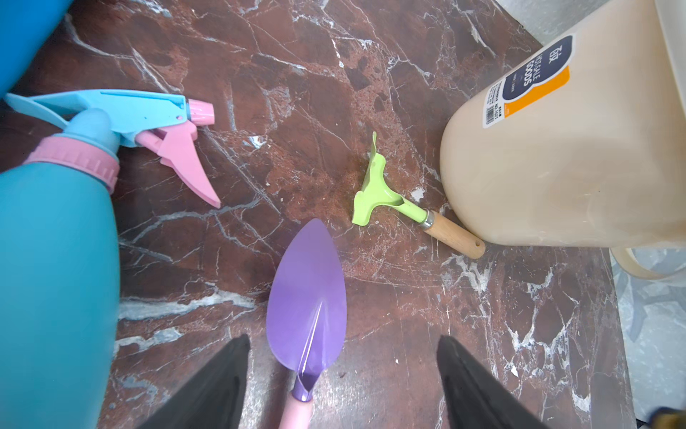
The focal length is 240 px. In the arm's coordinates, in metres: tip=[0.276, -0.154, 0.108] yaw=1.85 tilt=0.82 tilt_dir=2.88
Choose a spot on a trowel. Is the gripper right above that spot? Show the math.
Trowel: at (306, 297)
Spot straight below the gripper: (288, 317)
Offset right in the image: about 0.013 m
Offset up in the image: about 0.011 m
Image right, in the arm's axes = (cos(yaw), sin(yaw)) = (cos(1.85), sin(1.85)) = (-0.276, 0.961)
Image up, in the arm's axes = (-sin(yaw), cos(yaw)) = (-0.961, -0.276)
Move = offset right * image right + offset up * image up = 0.013 * (-0.276, 0.961) + 0.011 * (-0.961, -0.276) = (-0.014, 0.009) m
Goal = tip + move = (0.276, -0.154) + (-0.014, 0.009) = (0.262, -0.145) m
Distance to move = sqrt((-0.014)^2 + 0.009^2) = 0.017 m
Lined up (within 0.02 m)? 0.017 < 0.02, so yes
